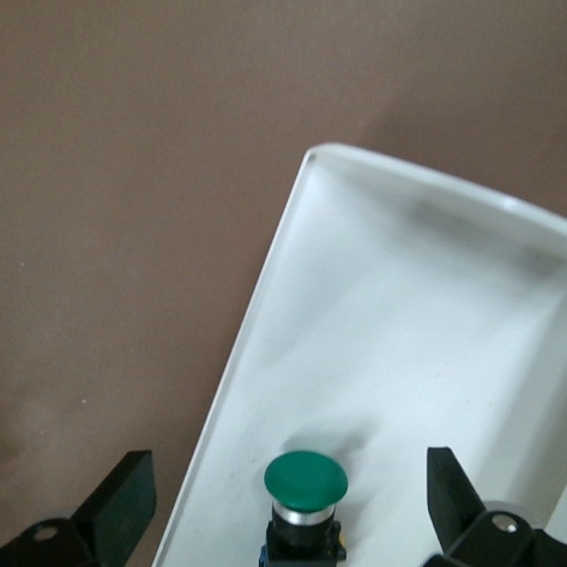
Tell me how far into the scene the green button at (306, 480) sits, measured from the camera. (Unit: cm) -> 20.9 cm
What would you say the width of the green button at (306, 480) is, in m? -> 0.037 m
